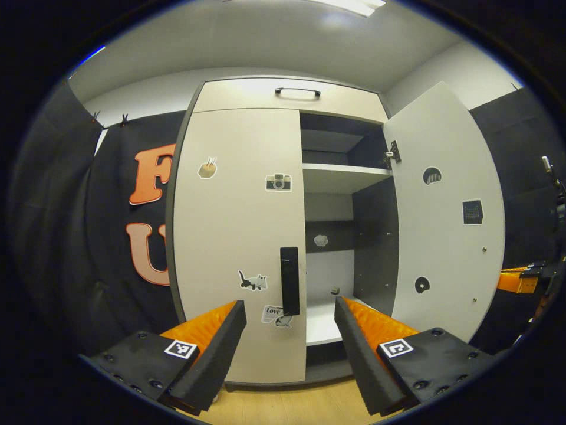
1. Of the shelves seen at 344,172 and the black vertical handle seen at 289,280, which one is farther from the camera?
The shelves.
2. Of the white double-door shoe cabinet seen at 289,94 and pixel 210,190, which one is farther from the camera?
The white double-door shoe cabinet seen at 289,94.
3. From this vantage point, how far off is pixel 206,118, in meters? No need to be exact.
Approx. 0.37 m.
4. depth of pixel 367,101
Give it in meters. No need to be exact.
Approx. 0.43 m.
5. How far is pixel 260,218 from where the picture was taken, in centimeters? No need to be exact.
Approx. 35 cm.
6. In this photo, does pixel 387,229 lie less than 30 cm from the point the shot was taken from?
No.
